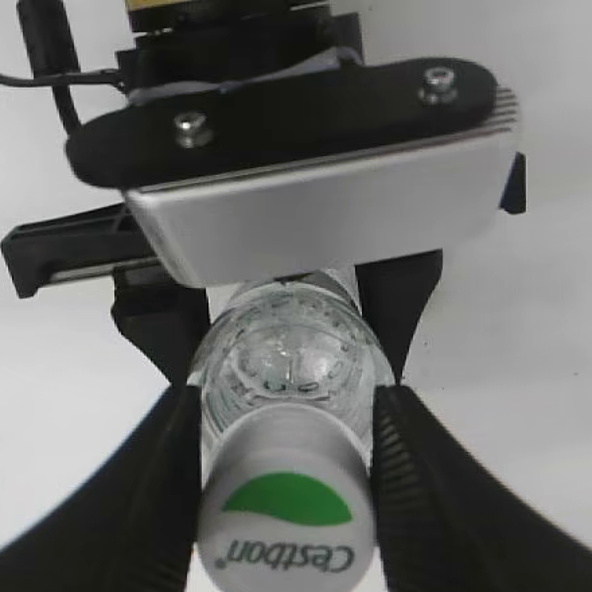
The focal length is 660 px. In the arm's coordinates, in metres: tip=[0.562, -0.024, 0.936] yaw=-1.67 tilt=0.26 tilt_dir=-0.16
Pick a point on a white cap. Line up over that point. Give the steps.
White cap: at (283, 532)
Going straight down, the gripper lands at: (290, 436)
Offset right in the image ≈ -0.002 m
Offset up in the image ≈ -0.011 m
Image right, in the arm's axes = (cos(yaw), sin(yaw)) = (cos(-1.67), sin(-1.67)) = (-0.099, -0.995)
Image up, in the arm's axes = (-sin(yaw), cos(yaw)) = (0.995, -0.099)
Move = offset right × image right + offset up × image up = -0.002 × (-0.099, -0.995) + (-0.011) × (0.995, -0.099) = (-0.011, 0.003) m
Target = tip + move = (0.562, -0.024) + (-0.011, 0.003) = (0.551, -0.021) m
Distance to move = √((-0.011)² + 0.003²) = 0.011 m
Lined up already (within 0.02 m)? 0.011 < 0.02, so yes
